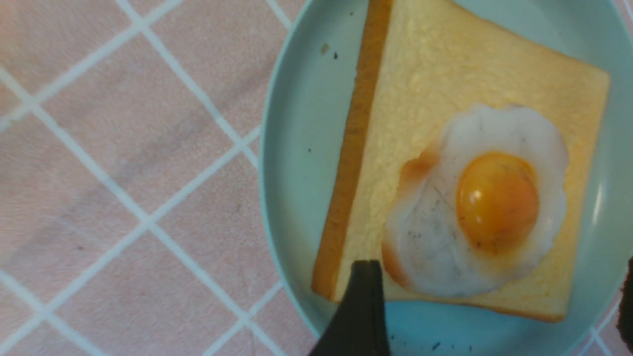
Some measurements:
Operator: Is the gap between the camera and the point at <493, 333> smaller than 14 cm?
A: No
B: Yes
Robot: A
Operator: Is the point at <350, 71> or is the point at <92, 200> the farther one from the camera?
A: the point at <92, 200>
B: the point at <350, 71>
Robot: B
Operator: what is distance of the point at <164, 35> to the camera
A: 15 cm
B: 11 cm
C: 22 cm
Robot: A
Operator: How far from the camera would you say the point at <23, 38> is?
A: 29 cm
B: 14 cm
Robot: B
Operator: Out of the point at <124, 87> and the point at <348, 64>, which is closer in?
A: the point at <124, 87>
B: the point at <348, 64>
Robot: A
